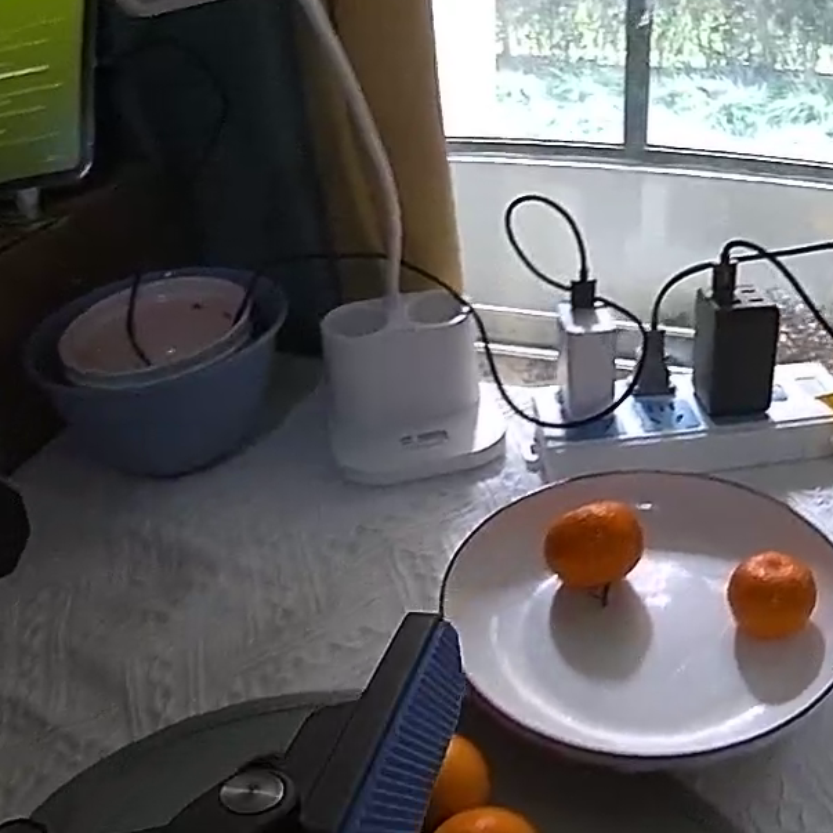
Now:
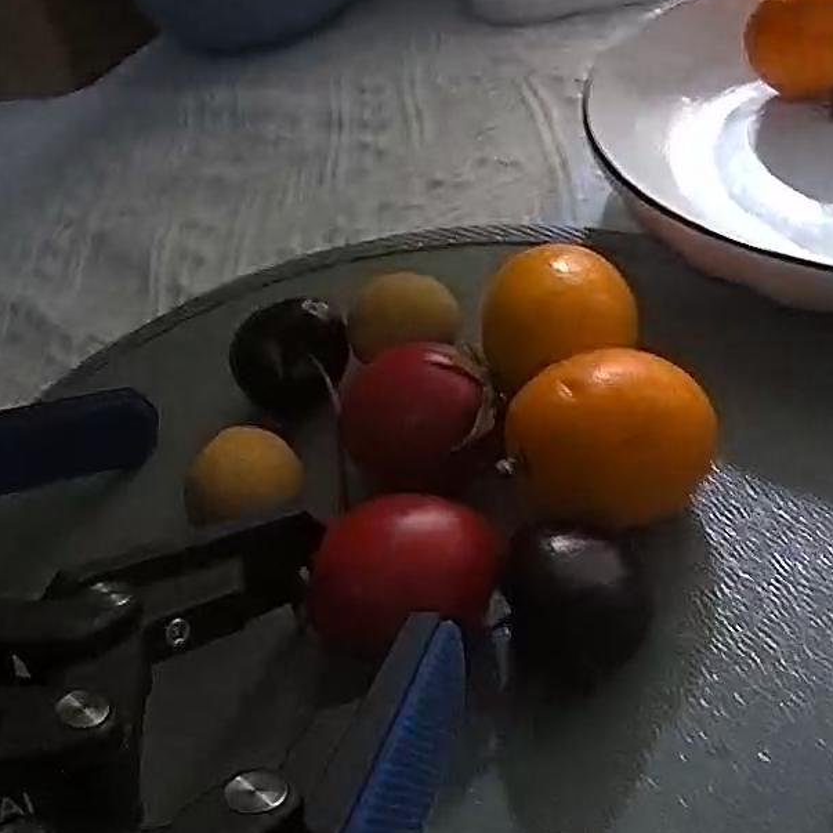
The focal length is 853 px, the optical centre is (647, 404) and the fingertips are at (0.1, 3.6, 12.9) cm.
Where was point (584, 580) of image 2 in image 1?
out of view
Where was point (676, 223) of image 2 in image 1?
[501, 716]
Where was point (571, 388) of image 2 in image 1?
out of view
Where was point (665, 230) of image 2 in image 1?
[494, 717]
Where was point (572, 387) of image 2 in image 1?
[463, 832]
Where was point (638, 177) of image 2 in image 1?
[477, 672]
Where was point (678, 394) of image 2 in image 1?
out of view
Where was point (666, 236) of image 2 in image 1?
[495, 720]
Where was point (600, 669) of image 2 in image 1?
out of view
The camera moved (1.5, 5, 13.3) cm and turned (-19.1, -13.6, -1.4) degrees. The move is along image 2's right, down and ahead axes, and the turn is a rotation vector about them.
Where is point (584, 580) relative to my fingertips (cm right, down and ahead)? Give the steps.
Same point in image 1: out of view, so can't triangulate
Estimated depth ≈ 13.0 cm
Right of the camera = (x - centre x) * depth / focal length = (584 - 647) * 13.0 / 853 = -1.0 cm
Down from the camera = (y - centre y) * depth / focal length = (580 - 404) * 13.0 / 853 = 2.7 cm
From the fingertips = (right, down, depth) - fingertips = (-1.0, 2.7, 13.0) - (0.1, 3.6, 12.9) = (-1.1, -0.9, 0.1) cm
If I closed now, would that point be between the fingertips? yes
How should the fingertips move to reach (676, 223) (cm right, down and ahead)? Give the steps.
Same point in image 1: (501, 716)
Lens distortion: too large to triangulate
Estimated depth ≈ 18.0 cm
Right of the camera = (x - centre x) * depth / focal length = (676 - 647) * 18.0 / 853 = 0.6 cm
Down from the camera = (y - centre y) * depth / focal length = (223 - 404) * 18.0 / 853 = -3.8 cm
From the fingertips = (right, down, depth) - fingertips = (0.6, -3.8, 18.0) - (0.1, 3.6, 12.9) = (0.5, -7.4, 5.1) cm
If I closed now, would that point be between the fingertips? no
